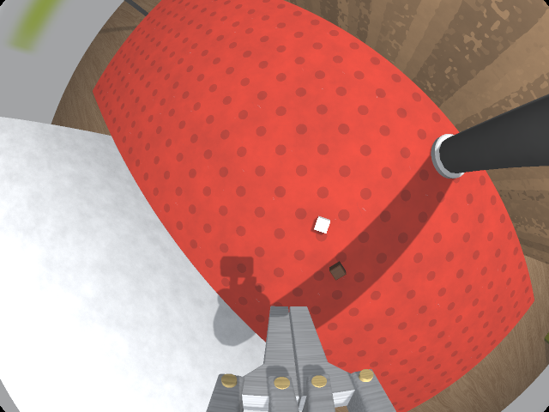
(1) What's the camera's distance to the cube near (322, 224)?
Solution: Close to 37.4 cm.
(2) Determine whether point (186, 45) or the block near (337, 270) is closer to the camera.
Solution: The block near (337, 270) is in front.
(3) I'm trying to figure out how much farther back point (411, 76) is than point (426, 343). Any idea?
Solution: Point (411, 76) sits 12.5 cm further back.
(4) How far does the block near (337, 270) sit from the cube near (322, 224)?
Solution: It's about 9.4 cm.
(5) What depth would a depth sensor at the camera report for point (422, 215)?
Solution: Roughly 34.5 cm.
(6) Tell me the distance between the camera and point (183, 178).
Solution: I'd say 46.8 cm.
